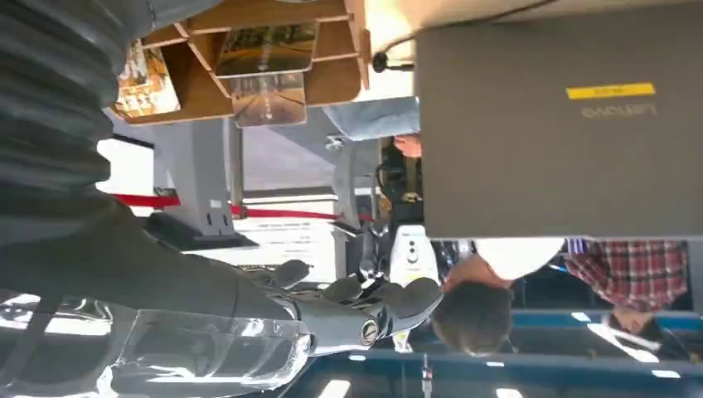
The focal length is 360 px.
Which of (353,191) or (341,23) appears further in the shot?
(353,191)

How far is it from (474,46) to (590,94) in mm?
125

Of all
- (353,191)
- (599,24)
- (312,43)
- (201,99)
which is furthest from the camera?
(353,191)

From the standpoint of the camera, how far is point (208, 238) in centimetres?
132.9

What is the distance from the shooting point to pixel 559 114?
334 millimetres

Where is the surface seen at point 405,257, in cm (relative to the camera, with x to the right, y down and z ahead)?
(29.8, 31.0, 199.8)

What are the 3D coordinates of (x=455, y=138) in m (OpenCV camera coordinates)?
(0.098, -0.060, 0.339)

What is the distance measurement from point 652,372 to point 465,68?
4.242 metres

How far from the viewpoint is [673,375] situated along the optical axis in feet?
10.525

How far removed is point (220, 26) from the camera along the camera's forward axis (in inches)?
8.14

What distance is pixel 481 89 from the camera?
0.360 m

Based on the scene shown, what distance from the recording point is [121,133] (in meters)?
3.195

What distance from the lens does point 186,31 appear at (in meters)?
0.208

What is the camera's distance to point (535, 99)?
34.6 centimetres

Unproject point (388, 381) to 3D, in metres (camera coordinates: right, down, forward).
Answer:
(0.355, 1.773, 3.509)

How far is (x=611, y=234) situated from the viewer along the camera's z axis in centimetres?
27.9

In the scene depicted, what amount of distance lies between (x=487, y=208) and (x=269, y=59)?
212mm

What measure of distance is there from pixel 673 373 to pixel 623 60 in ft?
13.879

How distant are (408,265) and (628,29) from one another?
5.642 ft

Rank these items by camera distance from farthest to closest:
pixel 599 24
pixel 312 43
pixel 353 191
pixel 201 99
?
pixel 353 191, pixel 599 24, pixel 201 99, pixel 312 43

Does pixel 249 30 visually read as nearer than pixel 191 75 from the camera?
Yes

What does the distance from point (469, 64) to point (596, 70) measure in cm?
12.0

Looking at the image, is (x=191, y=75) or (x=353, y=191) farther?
(x=353, y=191)
